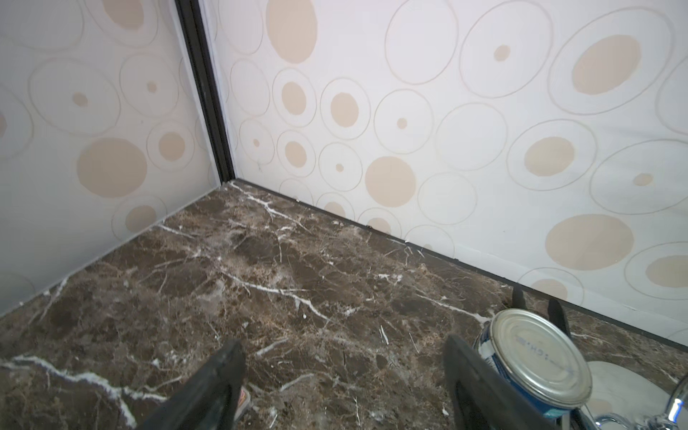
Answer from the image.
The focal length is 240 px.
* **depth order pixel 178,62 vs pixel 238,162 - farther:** Pixel 238,162
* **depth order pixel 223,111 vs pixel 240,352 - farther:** Pixel 223,111
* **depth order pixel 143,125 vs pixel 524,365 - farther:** Pixel 143,125
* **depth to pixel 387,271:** 44 cm
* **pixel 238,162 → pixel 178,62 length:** 23 cm
